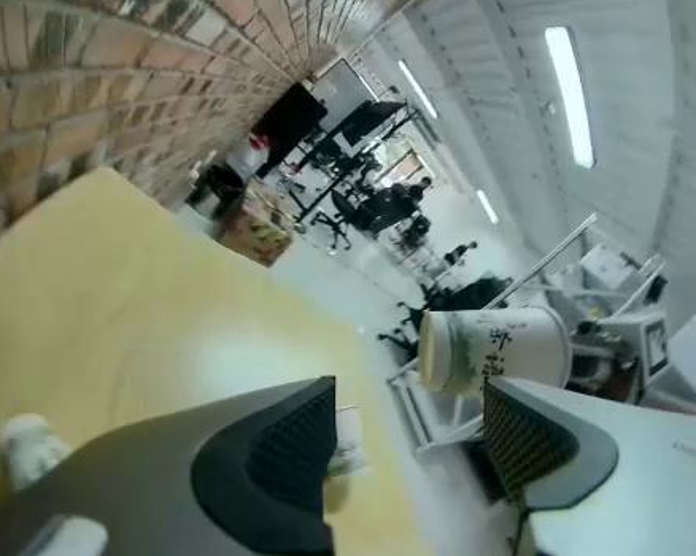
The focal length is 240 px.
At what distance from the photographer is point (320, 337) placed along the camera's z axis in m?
0.478

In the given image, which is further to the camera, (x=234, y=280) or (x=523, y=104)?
(x=523, y=104)

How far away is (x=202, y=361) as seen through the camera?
284mm

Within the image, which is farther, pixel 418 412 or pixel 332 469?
pixel 418 412

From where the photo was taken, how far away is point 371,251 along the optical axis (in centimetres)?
384.0

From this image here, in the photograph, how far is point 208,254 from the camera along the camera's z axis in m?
0.405

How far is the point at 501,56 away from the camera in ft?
4.655

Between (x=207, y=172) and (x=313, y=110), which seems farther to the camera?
(x=313, y=110)

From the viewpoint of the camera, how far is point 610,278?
881 mm

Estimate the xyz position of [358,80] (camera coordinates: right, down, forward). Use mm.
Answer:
(8, -2616, 2648)

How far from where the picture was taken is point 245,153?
1672mm

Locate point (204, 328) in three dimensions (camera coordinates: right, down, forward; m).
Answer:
(-0.197, 0.068, 0.317)

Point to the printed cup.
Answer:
(498, 347)

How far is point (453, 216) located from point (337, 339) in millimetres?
3862

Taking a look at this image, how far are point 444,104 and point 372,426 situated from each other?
4521 millimetres

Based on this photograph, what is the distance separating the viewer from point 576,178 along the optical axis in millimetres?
1946

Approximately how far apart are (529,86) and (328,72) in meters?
2.450

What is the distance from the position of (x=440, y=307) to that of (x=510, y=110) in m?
2.676
